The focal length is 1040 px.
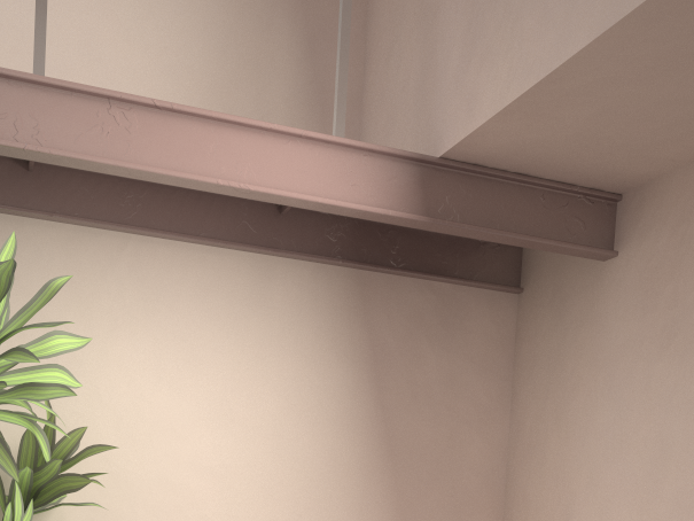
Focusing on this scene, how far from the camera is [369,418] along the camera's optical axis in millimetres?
4062

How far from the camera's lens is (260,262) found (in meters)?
4.05

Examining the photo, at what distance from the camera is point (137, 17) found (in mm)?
4195

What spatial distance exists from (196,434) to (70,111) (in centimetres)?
120

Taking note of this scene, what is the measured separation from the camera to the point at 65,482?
10.9 ft

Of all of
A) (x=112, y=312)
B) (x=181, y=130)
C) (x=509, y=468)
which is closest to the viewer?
(x=181, y=130)

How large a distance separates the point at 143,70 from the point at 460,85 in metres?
1.29

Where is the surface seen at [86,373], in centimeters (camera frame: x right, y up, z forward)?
(-91, -39, 377)

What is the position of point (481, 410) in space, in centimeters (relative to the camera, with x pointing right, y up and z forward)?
(54, -58, 422)

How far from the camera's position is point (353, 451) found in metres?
4.02

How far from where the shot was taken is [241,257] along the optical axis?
4033mm

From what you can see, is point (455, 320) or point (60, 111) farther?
point (455, 320)

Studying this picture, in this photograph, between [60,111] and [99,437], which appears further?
[99,437]

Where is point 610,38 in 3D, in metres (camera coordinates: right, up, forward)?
(0.62, 0.50, 2.67)

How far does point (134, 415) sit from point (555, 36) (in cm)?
191

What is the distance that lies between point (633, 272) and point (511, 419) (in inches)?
36.9

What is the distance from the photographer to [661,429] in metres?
3.24

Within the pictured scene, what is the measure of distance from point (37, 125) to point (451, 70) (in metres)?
1.25

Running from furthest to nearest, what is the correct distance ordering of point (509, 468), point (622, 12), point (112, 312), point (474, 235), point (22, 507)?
1. point (509, 468)
2. point (112, 312)
3. point (474, 235)
4. point (22, 507)
5. point (622, 12)

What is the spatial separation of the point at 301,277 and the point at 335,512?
891 mm

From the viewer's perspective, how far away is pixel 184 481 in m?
3.79

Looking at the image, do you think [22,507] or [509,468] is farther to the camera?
[509,468]

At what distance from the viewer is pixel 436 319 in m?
4.23
